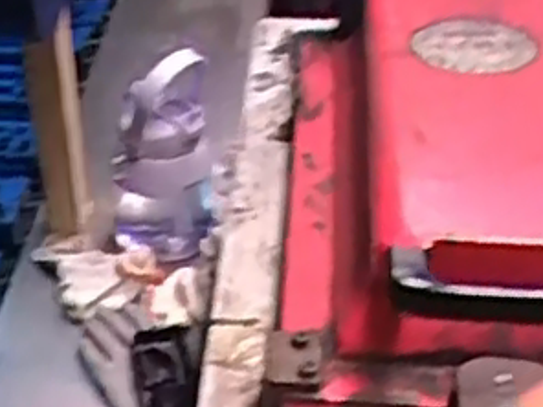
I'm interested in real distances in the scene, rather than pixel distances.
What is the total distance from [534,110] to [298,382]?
11.72 inches

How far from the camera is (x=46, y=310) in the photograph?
1.065m

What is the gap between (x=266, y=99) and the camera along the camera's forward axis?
1.143m

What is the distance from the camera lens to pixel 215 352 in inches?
31.66

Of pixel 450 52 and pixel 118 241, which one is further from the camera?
pixel 118 241

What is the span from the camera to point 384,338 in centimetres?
72.4

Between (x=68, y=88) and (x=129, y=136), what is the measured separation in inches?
3.36

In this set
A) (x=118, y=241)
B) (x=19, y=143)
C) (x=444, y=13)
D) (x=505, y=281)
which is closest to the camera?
(x=505, y=281)

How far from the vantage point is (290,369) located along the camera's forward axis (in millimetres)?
717

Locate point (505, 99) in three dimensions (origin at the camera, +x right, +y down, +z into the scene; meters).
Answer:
(0.181, -0.081, 0.851)

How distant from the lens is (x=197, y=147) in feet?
3.546

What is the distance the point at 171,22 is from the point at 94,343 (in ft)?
2.993

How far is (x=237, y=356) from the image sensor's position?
0.806 metres

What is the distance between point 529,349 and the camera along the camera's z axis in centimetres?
71.2

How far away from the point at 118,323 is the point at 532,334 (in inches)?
19.07

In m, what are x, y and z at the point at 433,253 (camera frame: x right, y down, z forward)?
(0.103, 0.033, 0.693)

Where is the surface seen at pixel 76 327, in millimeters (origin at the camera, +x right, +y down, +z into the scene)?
(-202, 129, 1061)

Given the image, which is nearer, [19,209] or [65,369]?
[65,369]

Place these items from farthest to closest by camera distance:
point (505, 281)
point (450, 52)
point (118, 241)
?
point (118, 241) > point (450, 52) > point (505, 281)

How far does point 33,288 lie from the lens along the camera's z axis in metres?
1.085

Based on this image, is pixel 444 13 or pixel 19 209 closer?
pixel 444 13

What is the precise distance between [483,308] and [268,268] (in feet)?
0.829

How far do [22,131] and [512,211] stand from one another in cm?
88.2
